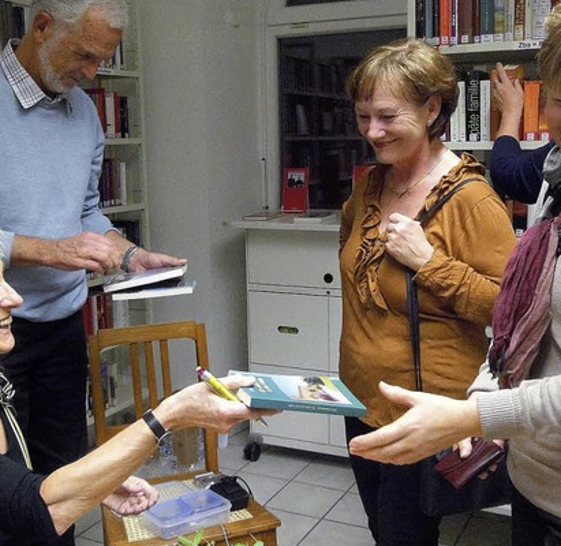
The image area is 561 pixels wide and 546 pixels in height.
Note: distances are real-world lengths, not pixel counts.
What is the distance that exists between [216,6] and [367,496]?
8.75 feet

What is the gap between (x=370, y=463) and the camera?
1.83 meters

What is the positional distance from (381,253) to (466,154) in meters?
0.31

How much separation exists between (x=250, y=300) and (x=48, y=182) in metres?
1.59

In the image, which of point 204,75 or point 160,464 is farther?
point 204,75

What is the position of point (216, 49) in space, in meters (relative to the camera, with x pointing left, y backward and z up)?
(0.32, -3.75, 1.10)

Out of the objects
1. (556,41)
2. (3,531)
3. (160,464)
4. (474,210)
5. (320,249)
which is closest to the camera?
(556,41)

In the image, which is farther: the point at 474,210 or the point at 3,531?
the point at 474,210

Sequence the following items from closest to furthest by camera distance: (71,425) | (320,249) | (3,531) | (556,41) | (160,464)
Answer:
1. (556,41)
2. (3,531)
3. (71,425)
4. (160,464)
5. (320,249)

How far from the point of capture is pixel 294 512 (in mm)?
3090

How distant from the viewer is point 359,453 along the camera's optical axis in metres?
1.22

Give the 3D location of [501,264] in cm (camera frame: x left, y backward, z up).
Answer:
(-48, -163, 2)

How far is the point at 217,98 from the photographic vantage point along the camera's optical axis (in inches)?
149

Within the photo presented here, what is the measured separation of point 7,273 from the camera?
6.78 ft

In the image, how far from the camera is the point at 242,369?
159 inches

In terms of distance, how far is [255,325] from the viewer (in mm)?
3575

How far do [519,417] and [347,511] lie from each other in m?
2.11

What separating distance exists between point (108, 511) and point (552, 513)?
1.27 meters

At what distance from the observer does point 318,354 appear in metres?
3.44

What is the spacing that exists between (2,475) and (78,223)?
1.06m

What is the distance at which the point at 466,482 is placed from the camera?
1439 mm

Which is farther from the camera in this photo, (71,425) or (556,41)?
(71,425)

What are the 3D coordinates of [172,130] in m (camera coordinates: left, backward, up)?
(0.54, -3.80, 0.71)
